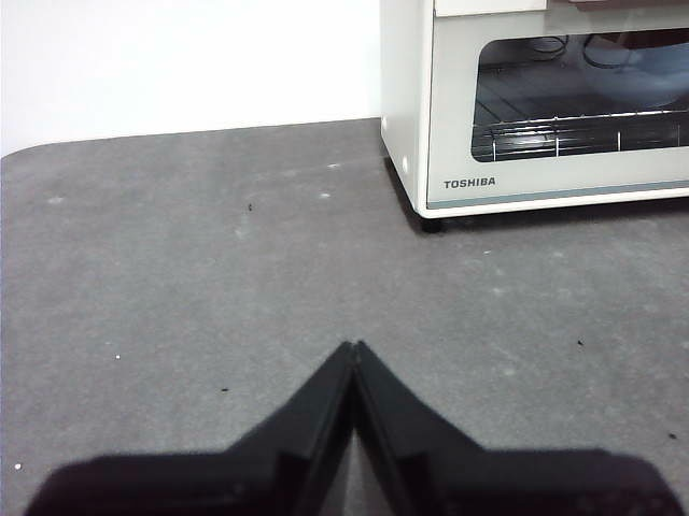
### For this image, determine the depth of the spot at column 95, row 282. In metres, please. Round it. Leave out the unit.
0.38

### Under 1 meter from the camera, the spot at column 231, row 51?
Yes.

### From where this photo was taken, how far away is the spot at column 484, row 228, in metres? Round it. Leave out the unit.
0.43

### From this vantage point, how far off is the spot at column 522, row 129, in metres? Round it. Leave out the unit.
0.37

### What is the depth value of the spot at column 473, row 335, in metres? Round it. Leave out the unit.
0.31

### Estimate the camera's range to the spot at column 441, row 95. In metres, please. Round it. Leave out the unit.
0.35

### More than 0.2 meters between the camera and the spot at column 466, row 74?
Yes.

